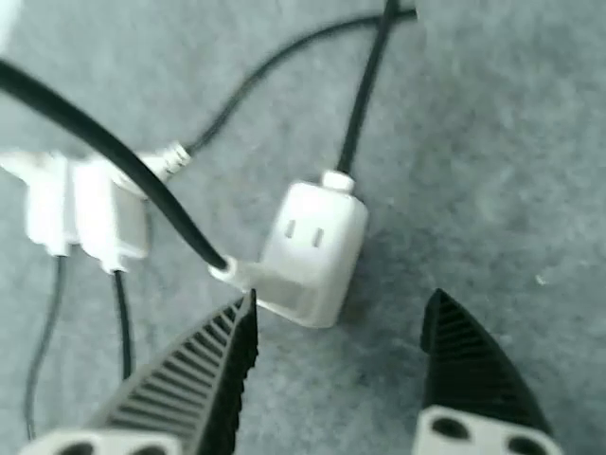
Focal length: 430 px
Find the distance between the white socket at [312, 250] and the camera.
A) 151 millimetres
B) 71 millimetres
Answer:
A
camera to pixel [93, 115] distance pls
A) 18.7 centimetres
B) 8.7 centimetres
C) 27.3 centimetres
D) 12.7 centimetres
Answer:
C
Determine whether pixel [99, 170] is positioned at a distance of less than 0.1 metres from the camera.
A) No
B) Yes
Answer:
A
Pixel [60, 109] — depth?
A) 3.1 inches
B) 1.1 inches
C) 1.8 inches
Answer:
A
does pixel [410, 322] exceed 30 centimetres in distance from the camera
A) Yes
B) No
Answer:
B
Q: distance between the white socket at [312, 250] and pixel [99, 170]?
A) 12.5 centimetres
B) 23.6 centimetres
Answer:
A
